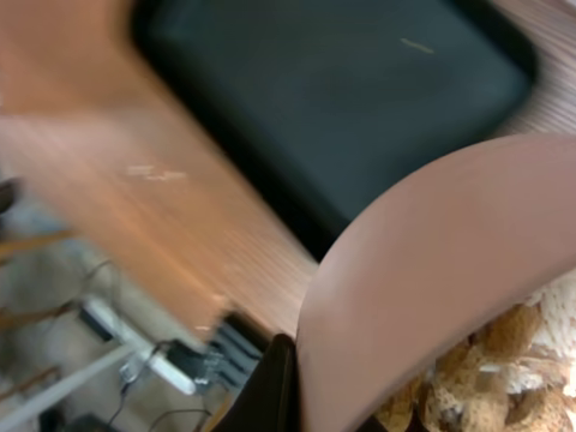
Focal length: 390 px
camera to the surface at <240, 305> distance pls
36.7 cm
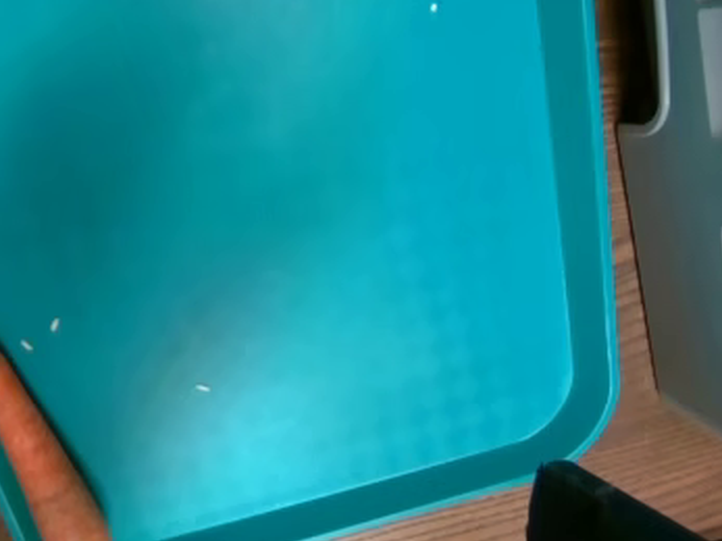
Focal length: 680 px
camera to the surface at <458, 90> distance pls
29.7 cm
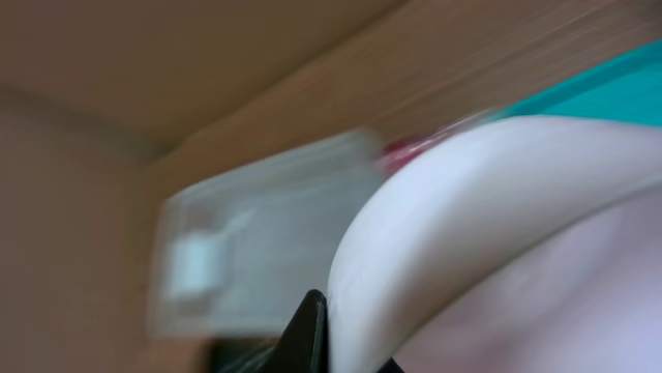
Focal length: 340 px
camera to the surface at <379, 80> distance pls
47.2 cm
